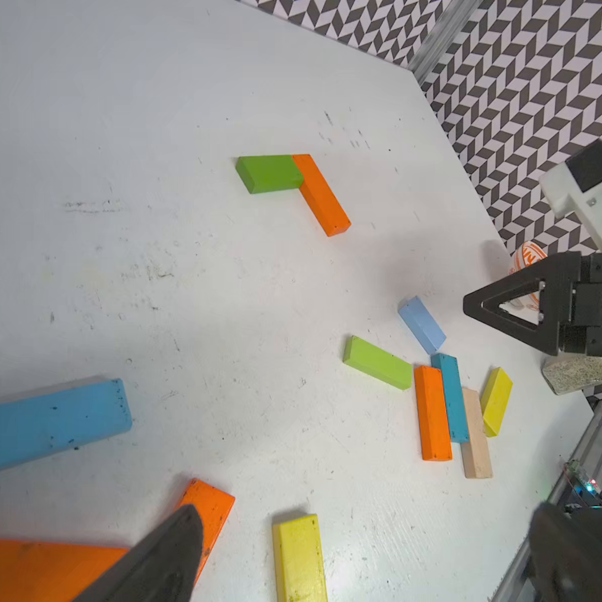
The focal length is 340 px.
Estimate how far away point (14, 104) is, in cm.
24.0
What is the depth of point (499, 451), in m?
0.399
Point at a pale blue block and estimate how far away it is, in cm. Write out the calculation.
Position in the image: (422, 324)
Edge pixels: (406, 300), (439, 349)
Size in pixels = sqrt((439 - 406)**2 + (349 - 300)**2) = 59 px
Real size ~ 6.5 cm
Distance = focal length * real size / size in pixels = 340 * 6.5 / 59 = 37.5 cm
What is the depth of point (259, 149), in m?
0.364
